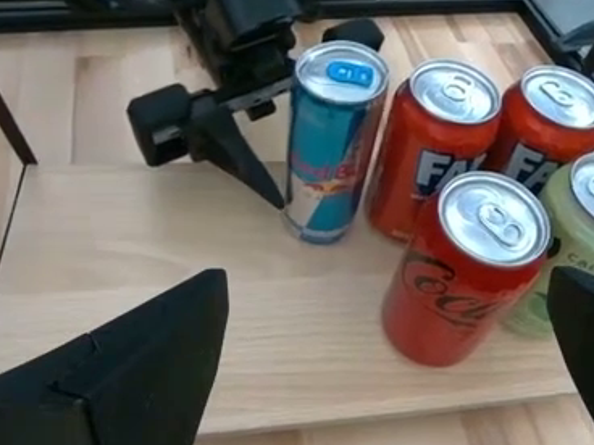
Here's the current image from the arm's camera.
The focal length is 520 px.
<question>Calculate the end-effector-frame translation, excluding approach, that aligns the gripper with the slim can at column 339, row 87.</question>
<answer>1.4 cm to the left, 1.3 cm up</answer>
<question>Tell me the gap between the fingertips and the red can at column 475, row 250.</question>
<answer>roughly 13.7 cm</answer>
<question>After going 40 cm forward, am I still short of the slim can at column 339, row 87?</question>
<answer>no</answer>
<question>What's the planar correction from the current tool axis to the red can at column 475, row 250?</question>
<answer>4.8 cm to the right, 5.1 cm down</answer>
